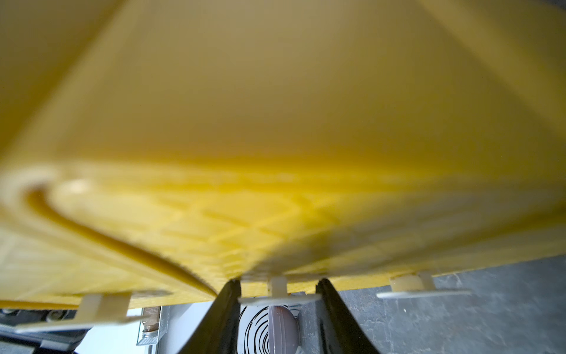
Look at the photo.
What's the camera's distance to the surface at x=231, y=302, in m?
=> 0.08 meters
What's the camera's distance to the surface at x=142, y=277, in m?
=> 0.08 meters
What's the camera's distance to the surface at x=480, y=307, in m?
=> 0.11 meters
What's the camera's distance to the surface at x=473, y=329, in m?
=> 0.11 meters
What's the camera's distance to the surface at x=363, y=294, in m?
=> 0.22 meters
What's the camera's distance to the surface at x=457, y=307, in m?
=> 0.12 meters
